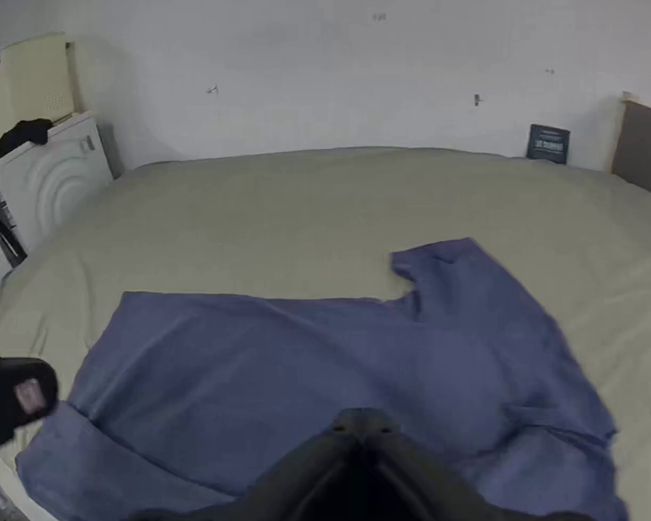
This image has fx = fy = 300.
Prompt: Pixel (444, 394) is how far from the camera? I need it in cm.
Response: The estimated depth of pixel (444, 394) from the camera is 26.0 centimeters.

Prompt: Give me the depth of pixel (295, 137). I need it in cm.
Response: The depth of pixel (295, 137) is 109.6 centimeters.

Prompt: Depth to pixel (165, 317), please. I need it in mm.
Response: The camera is separated from pixel (165, 317) by 395 millimeters.

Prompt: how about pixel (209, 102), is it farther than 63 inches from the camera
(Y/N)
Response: N

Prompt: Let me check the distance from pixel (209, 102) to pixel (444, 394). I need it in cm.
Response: Between pixel (209, 102) and pixel (444, 394), the distance is 125.6 centimeters.

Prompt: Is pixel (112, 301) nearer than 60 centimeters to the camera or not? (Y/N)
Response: Y

